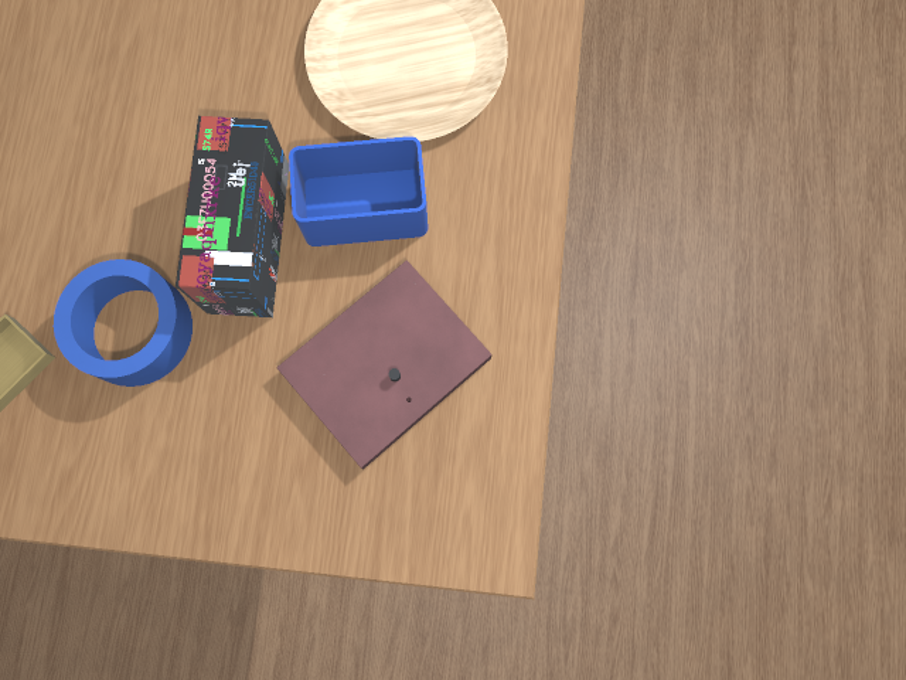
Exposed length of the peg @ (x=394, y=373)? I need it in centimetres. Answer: 1.2 cm.
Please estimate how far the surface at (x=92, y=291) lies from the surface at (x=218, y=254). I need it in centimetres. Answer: 13.9 cm.
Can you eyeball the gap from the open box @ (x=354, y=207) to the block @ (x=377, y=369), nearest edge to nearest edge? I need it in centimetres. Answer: 2.8 cm.
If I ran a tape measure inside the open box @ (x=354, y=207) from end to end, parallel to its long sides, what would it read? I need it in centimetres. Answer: 11.0 cm.
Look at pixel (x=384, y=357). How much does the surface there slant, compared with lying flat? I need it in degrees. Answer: 0°.
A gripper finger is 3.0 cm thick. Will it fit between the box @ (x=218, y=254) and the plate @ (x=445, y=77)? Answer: Yes.
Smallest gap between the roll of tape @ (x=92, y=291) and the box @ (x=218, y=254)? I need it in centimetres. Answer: 1.5 cm.
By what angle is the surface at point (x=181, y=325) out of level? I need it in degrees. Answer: 89°.
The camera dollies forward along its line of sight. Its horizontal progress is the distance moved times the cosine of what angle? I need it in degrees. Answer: 78°.
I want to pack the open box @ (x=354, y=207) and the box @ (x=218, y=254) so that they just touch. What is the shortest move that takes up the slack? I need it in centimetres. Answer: 1.4 cm.
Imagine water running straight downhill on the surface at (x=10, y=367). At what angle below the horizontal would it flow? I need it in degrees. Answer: 0°.
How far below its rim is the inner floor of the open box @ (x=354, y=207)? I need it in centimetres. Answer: 6.3 cm.
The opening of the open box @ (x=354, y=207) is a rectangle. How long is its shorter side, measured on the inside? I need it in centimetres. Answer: 6.4 cm.
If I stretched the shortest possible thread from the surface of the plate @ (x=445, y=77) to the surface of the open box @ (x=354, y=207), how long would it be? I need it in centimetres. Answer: 1.9 cm.
